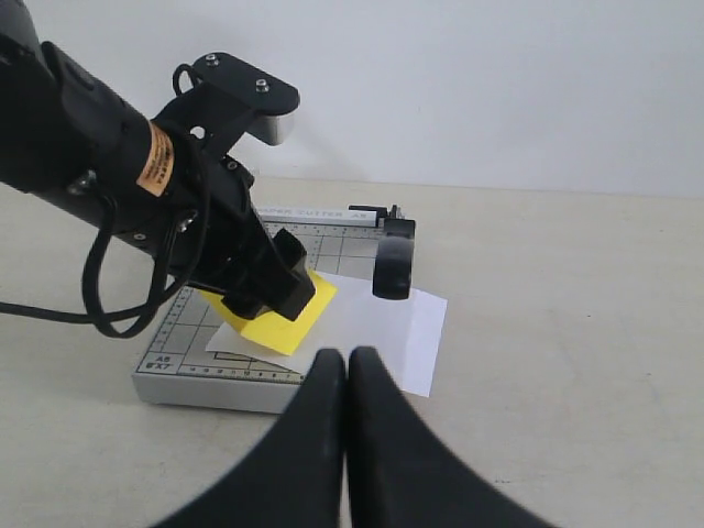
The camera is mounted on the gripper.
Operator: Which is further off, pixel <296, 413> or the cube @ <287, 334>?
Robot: The cube @ <287, 334> is the farther one.
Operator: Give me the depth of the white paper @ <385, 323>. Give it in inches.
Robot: Roughly 17.3 in from the viewpoint.
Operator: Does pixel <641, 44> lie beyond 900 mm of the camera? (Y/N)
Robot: N
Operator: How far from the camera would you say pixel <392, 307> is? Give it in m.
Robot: Looks like 0.456 m.
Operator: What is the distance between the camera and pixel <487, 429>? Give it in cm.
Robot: Its depth is about 40.2 cm.
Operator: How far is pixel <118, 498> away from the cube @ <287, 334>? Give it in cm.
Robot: My estimate is 15.2 cm.
